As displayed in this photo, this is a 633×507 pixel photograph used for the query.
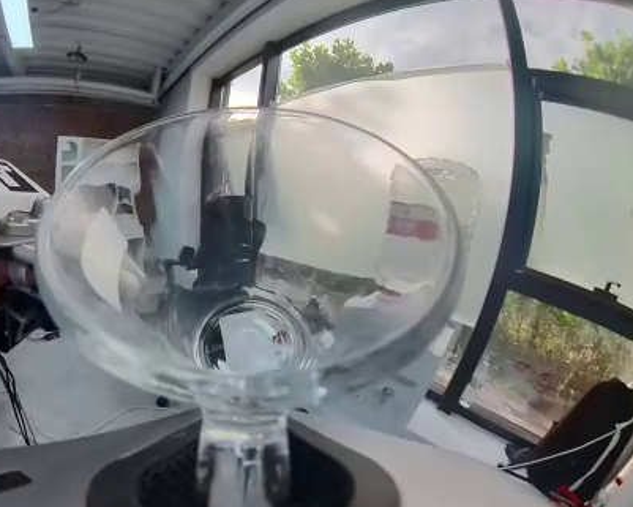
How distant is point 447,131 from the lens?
3.740 ft

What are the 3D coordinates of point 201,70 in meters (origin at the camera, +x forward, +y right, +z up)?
(2.055, -1.089, 2.005)

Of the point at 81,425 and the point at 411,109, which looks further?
the point at 411,109

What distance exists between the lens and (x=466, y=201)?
621 millimetres

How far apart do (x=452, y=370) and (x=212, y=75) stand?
3293 mm

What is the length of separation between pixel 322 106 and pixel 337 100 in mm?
115

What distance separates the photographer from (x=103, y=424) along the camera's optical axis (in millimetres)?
693

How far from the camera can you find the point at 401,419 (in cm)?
62.2

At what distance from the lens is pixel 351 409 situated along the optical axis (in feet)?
2.421

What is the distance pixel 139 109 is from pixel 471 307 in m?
3.923

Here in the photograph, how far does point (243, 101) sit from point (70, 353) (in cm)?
271.2

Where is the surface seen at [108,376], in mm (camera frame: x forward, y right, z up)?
(1003, -1291, -767)

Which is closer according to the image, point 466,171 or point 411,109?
point 466,171

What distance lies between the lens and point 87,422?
0.655 metres

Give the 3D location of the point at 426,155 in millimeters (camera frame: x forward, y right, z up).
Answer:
(1215, 581, 507)

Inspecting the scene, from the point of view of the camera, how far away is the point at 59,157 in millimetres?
1632

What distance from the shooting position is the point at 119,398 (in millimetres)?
887

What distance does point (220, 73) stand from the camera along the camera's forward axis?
2.182m

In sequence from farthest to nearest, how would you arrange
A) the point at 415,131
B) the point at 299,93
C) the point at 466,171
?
the point at 299,93, the point at 415,131, the point at 466,171

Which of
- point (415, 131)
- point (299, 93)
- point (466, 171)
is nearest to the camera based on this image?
point (466, 171)

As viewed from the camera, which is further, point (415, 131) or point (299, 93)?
point (299, 93)

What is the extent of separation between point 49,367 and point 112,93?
9.922ft

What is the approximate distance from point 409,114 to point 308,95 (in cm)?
77.2
